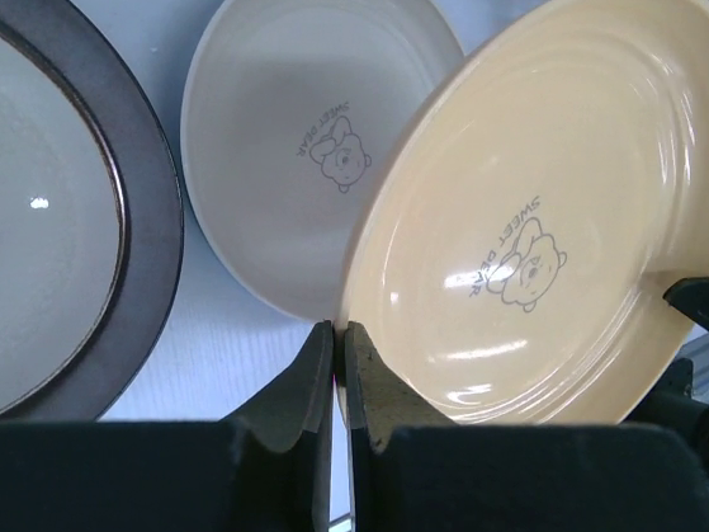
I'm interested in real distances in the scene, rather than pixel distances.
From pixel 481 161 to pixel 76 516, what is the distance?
15.9 centimetres

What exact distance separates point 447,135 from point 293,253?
0.141 metres

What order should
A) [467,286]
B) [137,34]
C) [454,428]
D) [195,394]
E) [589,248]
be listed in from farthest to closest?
[195,394], [137,34], [589,248], [467,286], [454,428]

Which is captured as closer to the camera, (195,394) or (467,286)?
(467,286)

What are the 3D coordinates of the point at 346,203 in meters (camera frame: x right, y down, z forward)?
(-0.005, -0.036, 0.292)

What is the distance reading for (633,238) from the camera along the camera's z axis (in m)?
0.225

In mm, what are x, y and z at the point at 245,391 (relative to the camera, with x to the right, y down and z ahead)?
(-65, 74, 292)

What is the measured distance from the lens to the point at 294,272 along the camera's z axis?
0.276 metres

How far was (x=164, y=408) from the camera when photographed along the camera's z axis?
26.8 centimetres

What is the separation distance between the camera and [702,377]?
0.616 metres

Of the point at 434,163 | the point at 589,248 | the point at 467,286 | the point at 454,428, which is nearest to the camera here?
the point at 454,428

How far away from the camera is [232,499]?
0.101 feet

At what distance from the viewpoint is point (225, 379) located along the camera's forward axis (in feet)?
0.934

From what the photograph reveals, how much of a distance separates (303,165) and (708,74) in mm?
180

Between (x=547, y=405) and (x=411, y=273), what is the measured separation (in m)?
0.109

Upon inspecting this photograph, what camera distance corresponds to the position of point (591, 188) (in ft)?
0.661

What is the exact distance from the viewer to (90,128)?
0.684ft

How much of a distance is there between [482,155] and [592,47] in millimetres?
48

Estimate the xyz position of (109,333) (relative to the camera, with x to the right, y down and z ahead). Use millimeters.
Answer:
(-109, 30, 219)

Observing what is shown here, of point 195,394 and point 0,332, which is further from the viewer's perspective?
point 195,394

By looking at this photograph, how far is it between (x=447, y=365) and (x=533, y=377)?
55 mm

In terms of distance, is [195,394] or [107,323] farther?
[195,394]

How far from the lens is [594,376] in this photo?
0.779 ft
